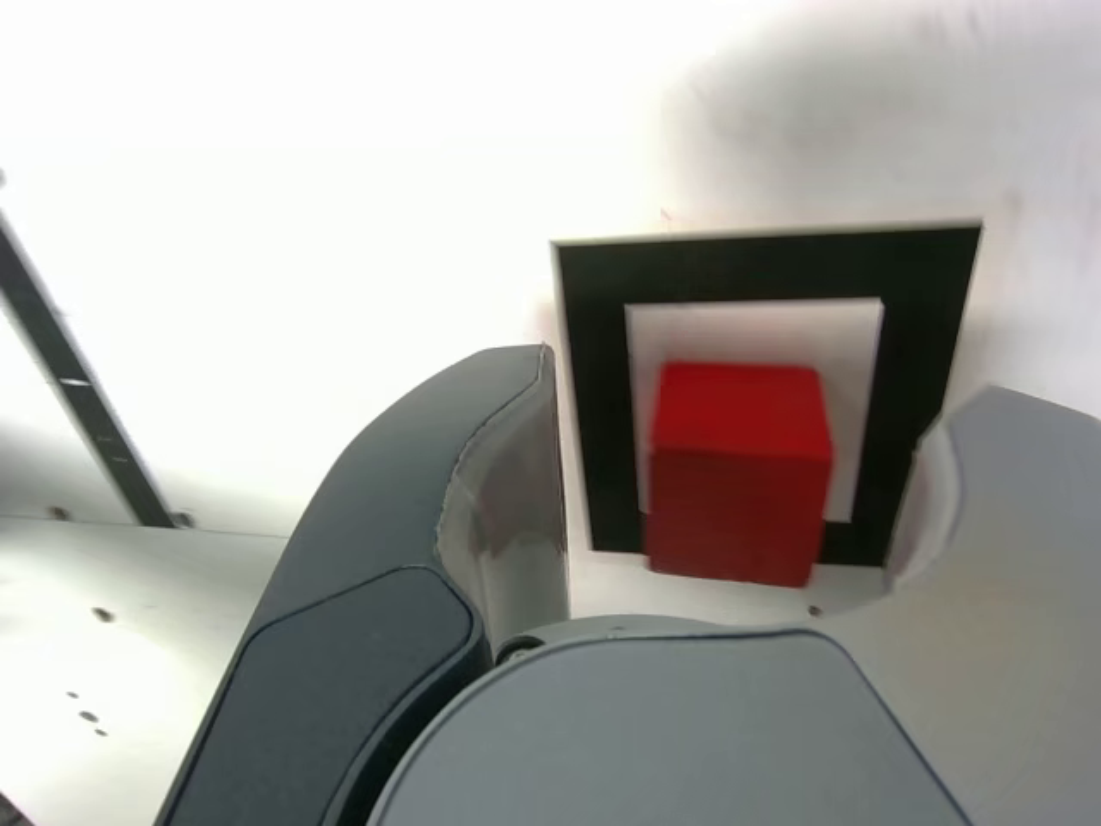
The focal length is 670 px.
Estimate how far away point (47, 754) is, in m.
0.434
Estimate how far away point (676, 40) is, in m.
0.140
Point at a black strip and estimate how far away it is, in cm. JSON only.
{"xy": [69, 379], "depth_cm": 23.6}
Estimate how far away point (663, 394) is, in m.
0.169
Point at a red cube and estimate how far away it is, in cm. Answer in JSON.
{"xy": [740, 465], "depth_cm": 15.0}
